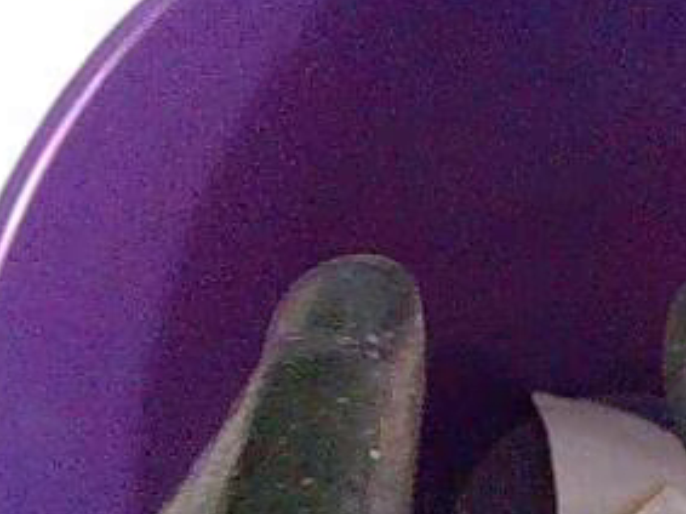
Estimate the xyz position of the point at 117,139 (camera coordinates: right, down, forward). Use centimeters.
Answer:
(-5.2, -2.8, 23.9)

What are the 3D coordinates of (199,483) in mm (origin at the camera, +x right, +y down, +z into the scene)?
(-10, 16, 72)

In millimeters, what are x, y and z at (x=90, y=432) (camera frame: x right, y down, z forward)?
(-55, 39, 232)

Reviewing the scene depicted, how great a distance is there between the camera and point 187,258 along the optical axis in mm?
266

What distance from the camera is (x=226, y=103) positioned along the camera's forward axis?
262 mm

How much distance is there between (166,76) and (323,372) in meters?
0.18

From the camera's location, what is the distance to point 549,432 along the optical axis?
447 millimetres

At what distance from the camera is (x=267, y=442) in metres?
0.07

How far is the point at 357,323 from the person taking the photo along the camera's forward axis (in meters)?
0.08

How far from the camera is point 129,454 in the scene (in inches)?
9.57

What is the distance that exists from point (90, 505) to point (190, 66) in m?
0.10

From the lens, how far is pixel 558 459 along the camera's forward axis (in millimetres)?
438

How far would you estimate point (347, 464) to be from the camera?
2.62 inches

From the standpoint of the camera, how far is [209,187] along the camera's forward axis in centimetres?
26.8
